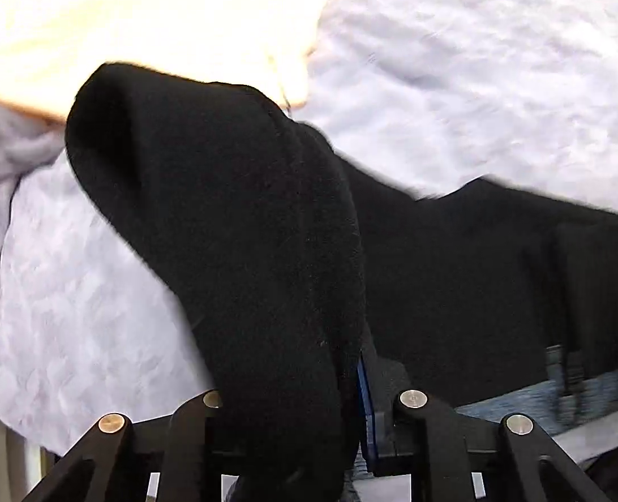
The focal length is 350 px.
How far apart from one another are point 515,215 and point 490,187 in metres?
0.032

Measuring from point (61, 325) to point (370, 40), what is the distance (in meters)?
0.443

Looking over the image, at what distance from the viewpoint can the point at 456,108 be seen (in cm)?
31.0

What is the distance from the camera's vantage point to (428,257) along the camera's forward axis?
9.04 inches

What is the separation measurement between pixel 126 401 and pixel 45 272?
160mm

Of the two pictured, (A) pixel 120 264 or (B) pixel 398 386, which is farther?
(A) pixel 120 264

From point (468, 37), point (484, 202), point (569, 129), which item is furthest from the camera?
point (468, 37)

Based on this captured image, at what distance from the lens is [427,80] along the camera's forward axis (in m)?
0.329

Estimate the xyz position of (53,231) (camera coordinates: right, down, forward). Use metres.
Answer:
(-0.260, -0.018, 0.288)

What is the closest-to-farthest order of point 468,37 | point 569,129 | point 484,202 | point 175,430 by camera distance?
point 175,430, point 484,202, point 569,129, point 468,37

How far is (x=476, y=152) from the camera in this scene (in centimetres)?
28.5

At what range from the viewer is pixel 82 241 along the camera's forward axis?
0.282m

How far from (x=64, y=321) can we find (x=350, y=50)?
0.404 meters

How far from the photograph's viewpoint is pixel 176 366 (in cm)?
22.2

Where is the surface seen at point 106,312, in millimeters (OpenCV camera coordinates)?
(-163, 50, 246)

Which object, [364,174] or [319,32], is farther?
[319,32]

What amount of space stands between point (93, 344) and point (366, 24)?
458 millimetres

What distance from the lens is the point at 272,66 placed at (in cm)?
34.0

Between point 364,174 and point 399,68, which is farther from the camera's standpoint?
point 399,68

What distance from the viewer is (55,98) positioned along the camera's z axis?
285 millimetres

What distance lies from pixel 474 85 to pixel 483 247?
0.211 m

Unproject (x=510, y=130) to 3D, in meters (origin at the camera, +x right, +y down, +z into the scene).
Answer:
(0.203, -0.120, 0.296)

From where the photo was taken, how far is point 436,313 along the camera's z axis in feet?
0.686
